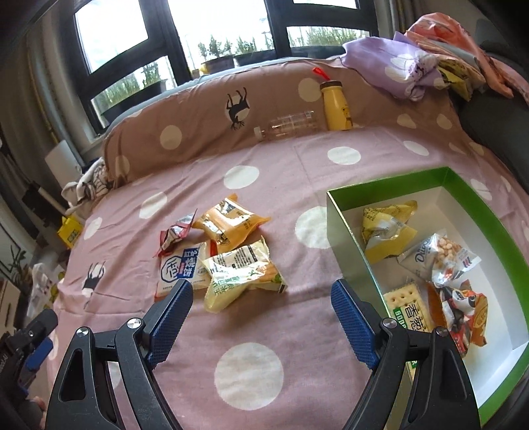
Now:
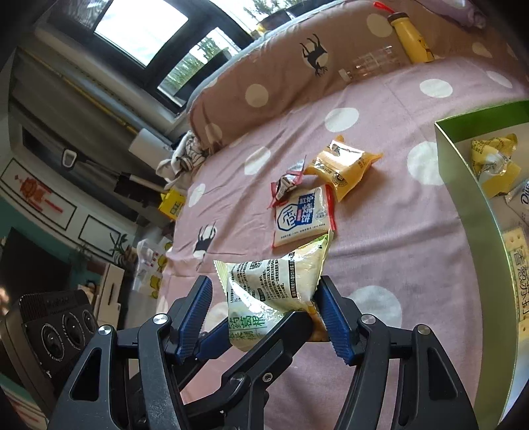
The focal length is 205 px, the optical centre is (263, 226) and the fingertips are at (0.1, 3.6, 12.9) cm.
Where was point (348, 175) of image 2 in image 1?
[231, 235]
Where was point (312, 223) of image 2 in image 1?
[193, 278]
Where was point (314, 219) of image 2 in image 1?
[195, 274]
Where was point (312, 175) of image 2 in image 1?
[200, 229]
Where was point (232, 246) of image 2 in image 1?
[117, 290]
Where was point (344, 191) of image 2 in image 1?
[226, 249]
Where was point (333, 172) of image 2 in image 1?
[218, 230]
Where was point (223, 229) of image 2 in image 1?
[110, 270]
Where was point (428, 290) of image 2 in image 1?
[309, 346]
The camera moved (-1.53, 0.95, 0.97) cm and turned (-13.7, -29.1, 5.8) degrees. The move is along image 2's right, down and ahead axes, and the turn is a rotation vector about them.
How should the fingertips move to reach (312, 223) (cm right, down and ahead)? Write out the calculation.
Match in image 1: (193, 278)
Lens distortion: small
Without the rotation = (193, 278) rotated by (13.7, 29.1, -5.8) degrees = (304, 227)
Parallax in x = 304 - 312 = -8 px, too small to triangulate
Estimated depth ≈ 24.8 cm
Right of the camera ≈ 6.2 cm
Down from the camera ≈ -0.3 cm
From the fingertips = (right, down, depth) - fingertips = (6.2, -0.3, 24.8) - (0.1, 3.6, 12.9) = (6.1, -3.9, 11.9) cm
Would the fingertips close on that exact spot? no
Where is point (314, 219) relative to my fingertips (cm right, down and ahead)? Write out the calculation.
Match in image 1: (195, 274)
Lens distortion: small
Without the rotation = (195, 274) rotated by (13.7, 29.1, -5.8) degrees = (305, 224)
Parallax in x = 305 - 314 = -9 px, too small to triangulate
Estimated depth ≈ 25.0 cm
Right of the camera ≈ 6.4 cm
Down from the camera ≈ -0.9 cm
From the fingertips = (right, down, depth) - fingertips = (6.4, -0.9, 25.0) - (0.1, 3.6, 12.9) = (6.3, -4.5, 12.1) cm
Would the fingertips close on that exact spot? no
